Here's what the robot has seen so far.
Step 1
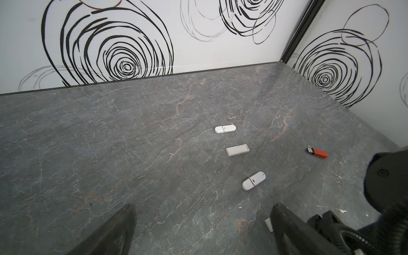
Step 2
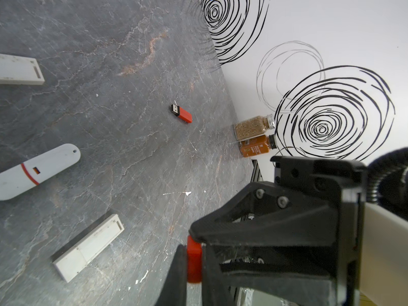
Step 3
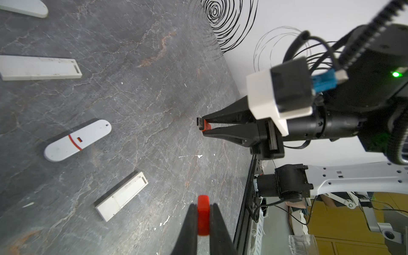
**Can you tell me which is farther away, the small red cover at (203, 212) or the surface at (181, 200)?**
Probably the surface at (181, 200).

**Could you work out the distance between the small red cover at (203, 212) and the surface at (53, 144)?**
My estimate is 144 mm.

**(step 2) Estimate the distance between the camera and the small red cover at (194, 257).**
Roughly 86 mm.

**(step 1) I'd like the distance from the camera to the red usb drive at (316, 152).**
375 mm.

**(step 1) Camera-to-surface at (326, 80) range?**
Close to 643 mm.

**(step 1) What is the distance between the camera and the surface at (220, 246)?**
The depth is 225 mm.

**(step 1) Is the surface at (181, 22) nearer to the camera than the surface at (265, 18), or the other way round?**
It looks like the surface at (181, 22) is nearer.

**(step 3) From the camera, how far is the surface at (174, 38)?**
Close to 336 mm.

